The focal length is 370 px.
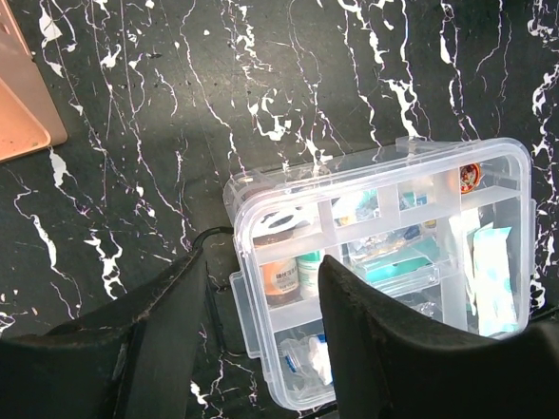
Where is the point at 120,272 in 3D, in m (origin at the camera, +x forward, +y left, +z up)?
(0.338, 0.147, -0.058)

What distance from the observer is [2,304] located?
31.9cm

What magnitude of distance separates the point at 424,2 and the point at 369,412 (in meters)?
0.38

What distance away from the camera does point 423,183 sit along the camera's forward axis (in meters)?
0.26

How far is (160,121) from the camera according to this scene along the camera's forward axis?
31.7 cm

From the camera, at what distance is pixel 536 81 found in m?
0.40

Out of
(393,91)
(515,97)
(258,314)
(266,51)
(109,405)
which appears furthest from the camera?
(515,97)

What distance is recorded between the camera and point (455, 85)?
37.6 cm

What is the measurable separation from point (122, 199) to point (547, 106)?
444 millimetres

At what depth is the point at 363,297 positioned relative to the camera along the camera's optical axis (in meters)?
0.10

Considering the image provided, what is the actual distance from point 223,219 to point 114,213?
0.10m

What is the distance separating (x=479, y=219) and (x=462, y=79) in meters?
0.17

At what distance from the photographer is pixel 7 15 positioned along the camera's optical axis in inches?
10.55

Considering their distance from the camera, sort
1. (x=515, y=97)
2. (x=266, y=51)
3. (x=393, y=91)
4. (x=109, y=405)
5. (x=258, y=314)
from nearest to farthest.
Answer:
1. (x=109, y=405)
2. (x=258, y=314)
3. (x=266, y=51)
4. (x=393, y=91)
5. (x=515, y=97)

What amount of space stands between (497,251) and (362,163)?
13.3cm

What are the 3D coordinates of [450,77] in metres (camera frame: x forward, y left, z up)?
(0.372, -0.168, 0.130)

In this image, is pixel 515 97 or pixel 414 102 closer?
pixel 414 102

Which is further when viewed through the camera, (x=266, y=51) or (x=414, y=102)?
(x=414, y=102)

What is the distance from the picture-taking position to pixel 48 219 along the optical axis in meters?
0.31

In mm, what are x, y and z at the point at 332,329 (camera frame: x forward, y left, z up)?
(115, -16, -37)

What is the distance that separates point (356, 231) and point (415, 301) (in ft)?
0.25

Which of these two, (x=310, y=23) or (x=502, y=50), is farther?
(x=502, y=50)

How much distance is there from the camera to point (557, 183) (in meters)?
0.43
